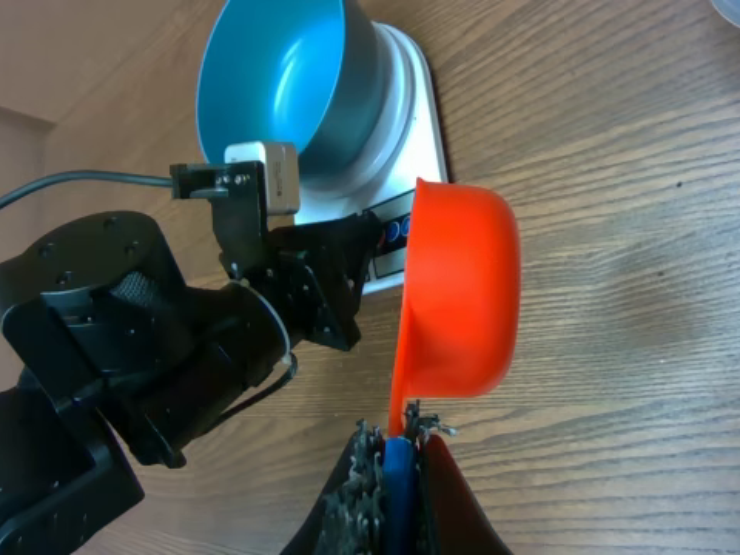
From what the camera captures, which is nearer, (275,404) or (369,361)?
(369,361)

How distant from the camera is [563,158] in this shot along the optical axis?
0.313 metres

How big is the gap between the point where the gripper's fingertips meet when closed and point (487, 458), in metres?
0.261

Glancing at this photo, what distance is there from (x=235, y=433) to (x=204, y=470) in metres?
0.068

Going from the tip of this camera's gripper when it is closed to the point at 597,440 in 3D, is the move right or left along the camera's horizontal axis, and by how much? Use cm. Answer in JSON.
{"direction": "right", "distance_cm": 12.6}

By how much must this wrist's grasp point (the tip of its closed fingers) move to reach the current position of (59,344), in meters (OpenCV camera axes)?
(-0.132, -0.007, 0.116)

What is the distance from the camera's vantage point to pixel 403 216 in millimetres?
371

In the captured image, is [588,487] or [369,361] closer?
[588,487]

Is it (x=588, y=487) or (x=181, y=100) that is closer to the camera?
(x=588, y=487)

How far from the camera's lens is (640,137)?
0.283 meters

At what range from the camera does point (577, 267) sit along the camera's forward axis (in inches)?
11.86

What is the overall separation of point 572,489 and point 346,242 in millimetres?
213

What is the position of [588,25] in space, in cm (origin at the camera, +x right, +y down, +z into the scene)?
(14.1, -16.3, 30.9)

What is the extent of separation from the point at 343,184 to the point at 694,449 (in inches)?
11.32

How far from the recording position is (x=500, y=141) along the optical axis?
0.344 m

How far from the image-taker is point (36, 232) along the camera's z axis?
93.6cm

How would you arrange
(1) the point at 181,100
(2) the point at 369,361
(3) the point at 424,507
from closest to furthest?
(3) the point at 424,507
(2) the point at 369,361
(1) the point at 181,100

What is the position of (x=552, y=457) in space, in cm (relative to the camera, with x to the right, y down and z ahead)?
(11.3, 11.1, 30.2)

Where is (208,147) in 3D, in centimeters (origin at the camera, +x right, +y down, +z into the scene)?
(-12.5, -10.2, 40.2)

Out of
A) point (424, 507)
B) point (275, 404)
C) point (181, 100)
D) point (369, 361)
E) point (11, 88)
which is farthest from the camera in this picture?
point (11, 88)

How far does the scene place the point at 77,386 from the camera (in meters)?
0.223

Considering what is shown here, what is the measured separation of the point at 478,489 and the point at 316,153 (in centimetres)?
25.0

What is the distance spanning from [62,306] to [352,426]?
0.849 feet

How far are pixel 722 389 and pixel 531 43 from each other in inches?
9.76

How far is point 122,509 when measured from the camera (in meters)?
0.245

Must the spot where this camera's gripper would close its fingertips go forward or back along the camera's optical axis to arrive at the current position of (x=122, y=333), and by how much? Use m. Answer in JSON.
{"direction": "forward", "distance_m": 0.123}

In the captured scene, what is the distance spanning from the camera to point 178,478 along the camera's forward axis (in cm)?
57.6
